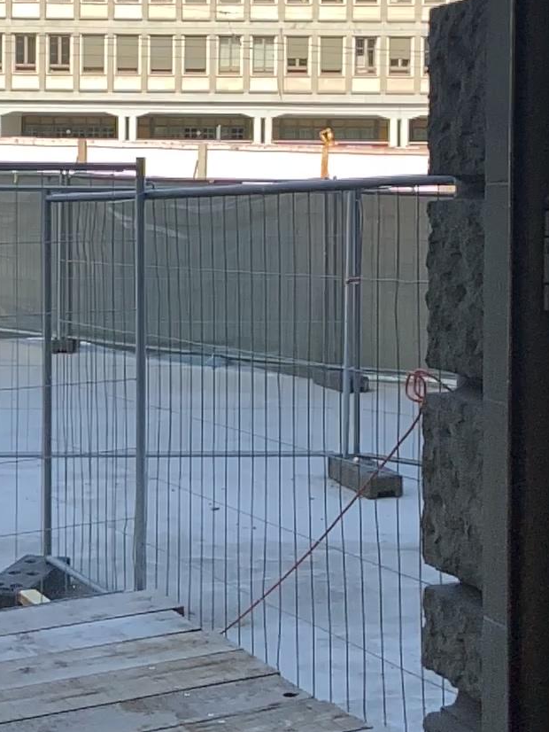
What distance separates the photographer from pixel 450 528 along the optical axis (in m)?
3.63

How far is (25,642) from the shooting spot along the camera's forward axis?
16.9 ft

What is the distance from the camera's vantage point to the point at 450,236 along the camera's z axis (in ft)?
11.8

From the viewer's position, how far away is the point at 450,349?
3590 mm
